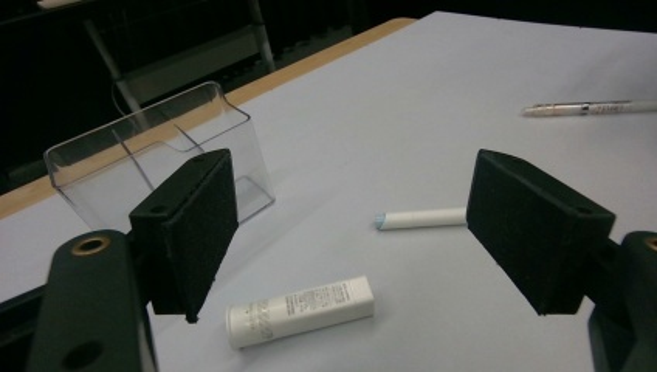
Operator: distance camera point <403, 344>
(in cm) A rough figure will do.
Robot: 20 cm
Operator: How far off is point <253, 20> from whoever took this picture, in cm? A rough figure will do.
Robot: 174 cm
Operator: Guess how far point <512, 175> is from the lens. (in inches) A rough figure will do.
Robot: 4 in
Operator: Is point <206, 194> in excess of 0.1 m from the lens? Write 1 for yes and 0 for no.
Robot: 0
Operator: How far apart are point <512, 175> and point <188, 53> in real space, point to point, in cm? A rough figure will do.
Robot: 182 cm
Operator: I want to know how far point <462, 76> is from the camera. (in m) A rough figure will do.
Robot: 0.44 m
